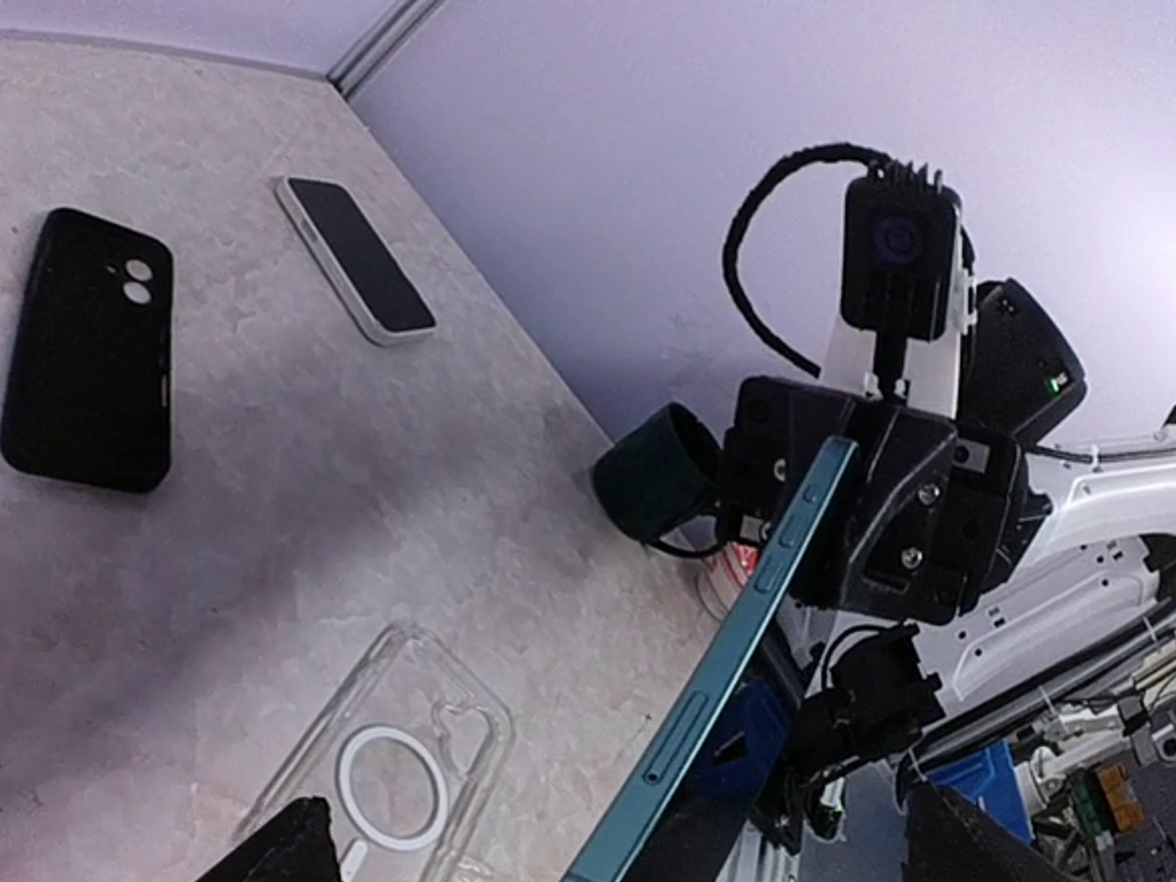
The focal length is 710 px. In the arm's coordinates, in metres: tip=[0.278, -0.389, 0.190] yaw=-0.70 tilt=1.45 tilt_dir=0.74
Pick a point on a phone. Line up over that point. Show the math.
Phone: pixel (384, 303)
Where the gripper would land: (622, 838)
Error right in the image ≈ -0.050 m
Error up in the image ≈ 0.390 m
Image right, in the arm's axes = (cos(yaw), sin(yaw)) = (cos(-0.70), sin(-0.70)) = (0.765, -0.644)
Image up, in the arm's axes = (-sin(yaw), cos(yaw)) = (0.644, 0.765)
Move = error right · image right + error up · image up = -0.050 · (0.765, -0.644) + 0.390 · (0.644, 0.765) = (0.213, 0.331) m
New position = tip + move = (0.278, -0.389) + (0.213, 0.331) = (0.491, -0.058) m
Distance to move = √(0.213² + 0.331²) = 0.394 m
Lined up before moving (within 0.02 m)? 0.394 ≥ 0.02, so no
